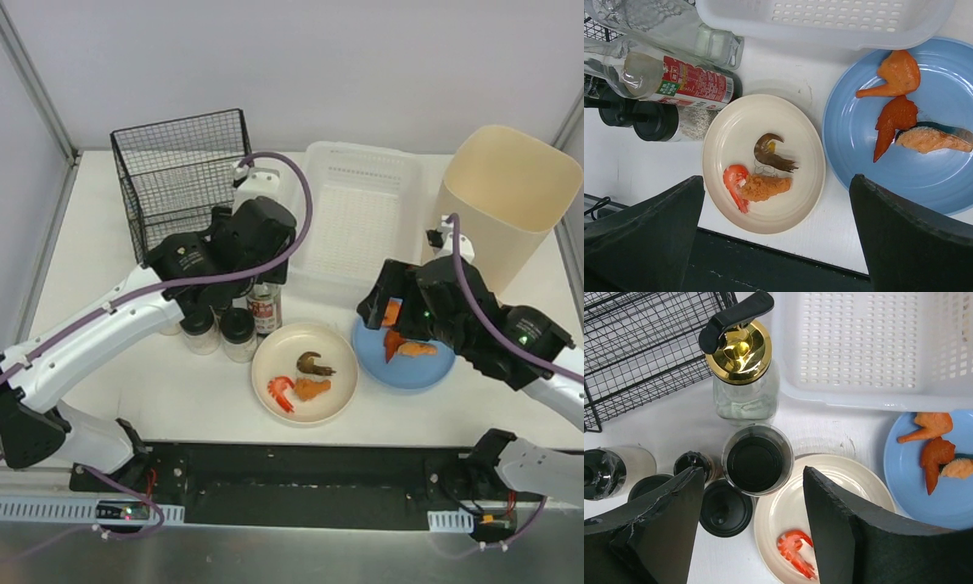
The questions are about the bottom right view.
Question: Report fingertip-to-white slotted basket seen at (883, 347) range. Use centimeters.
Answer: 35

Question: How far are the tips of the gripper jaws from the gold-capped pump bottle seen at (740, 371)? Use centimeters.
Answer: 6

